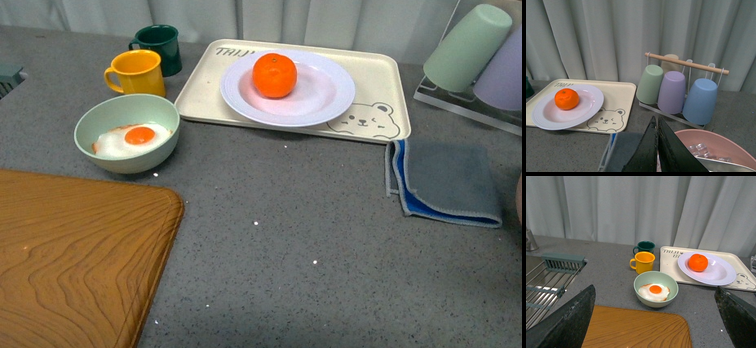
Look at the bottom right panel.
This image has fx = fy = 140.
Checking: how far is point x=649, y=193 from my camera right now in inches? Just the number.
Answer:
24.6
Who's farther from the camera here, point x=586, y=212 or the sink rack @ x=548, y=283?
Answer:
point x=586, y=212
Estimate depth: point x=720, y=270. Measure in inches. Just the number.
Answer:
23.9
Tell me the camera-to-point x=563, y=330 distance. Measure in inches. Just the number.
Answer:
2.5
